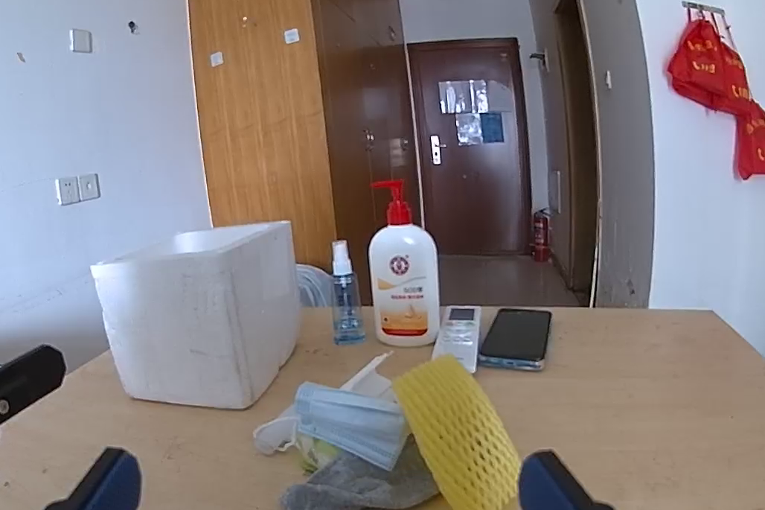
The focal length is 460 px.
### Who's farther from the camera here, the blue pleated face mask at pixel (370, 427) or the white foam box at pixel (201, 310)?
white foam box

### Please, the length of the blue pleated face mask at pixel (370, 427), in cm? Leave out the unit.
8.6

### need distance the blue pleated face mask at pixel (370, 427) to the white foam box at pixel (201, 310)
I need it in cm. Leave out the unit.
20.2

